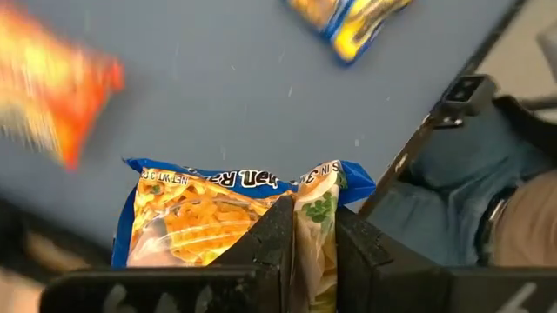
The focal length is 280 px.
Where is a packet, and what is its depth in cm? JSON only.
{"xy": [61, 79], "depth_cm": 26.5}
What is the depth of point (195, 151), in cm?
33.2
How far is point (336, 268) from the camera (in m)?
0.082
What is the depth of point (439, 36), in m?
0.375
